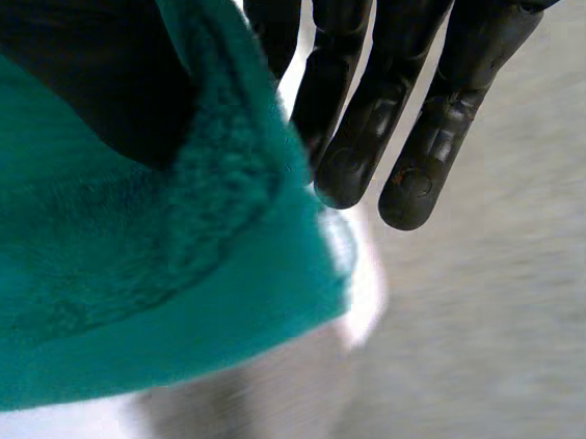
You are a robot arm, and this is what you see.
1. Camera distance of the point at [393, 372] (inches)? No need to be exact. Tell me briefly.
The point at [393, 372] sits about 29 inches away.
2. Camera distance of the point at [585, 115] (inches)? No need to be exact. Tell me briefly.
The point at [585, 115] sits about 19 inches away.
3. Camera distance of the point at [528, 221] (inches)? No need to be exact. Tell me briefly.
The point at [528, 221] sits about 22 inches away.
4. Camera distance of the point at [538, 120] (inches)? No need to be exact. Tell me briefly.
The point at [538, 120] sits about 20 inches away.
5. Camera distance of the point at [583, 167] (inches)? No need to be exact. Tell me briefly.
The point at [583, 167] sits about 20 inches away.
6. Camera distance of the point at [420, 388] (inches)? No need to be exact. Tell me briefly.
The point at [420, 388] sits about 28 inches away.
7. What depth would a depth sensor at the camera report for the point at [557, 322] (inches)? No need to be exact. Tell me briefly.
Maybe 23 inches.
